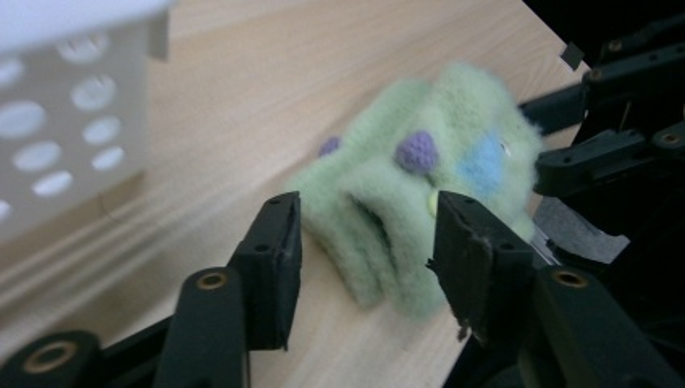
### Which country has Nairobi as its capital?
Kenya

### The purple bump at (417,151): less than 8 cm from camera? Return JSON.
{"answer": false}

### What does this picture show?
A robot's black gripper fingers are near a fuzzy pale green item with purple and blue details on a light wooden surface, with a white holed container to the left and another black robotic arm to the right.

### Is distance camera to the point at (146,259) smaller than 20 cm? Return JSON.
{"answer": true}

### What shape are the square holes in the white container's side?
The holes are round, not square.

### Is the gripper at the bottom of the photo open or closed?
It is open.

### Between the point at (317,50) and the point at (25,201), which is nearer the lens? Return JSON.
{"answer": "point at (25,201)"}

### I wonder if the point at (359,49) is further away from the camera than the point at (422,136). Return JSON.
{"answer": true}

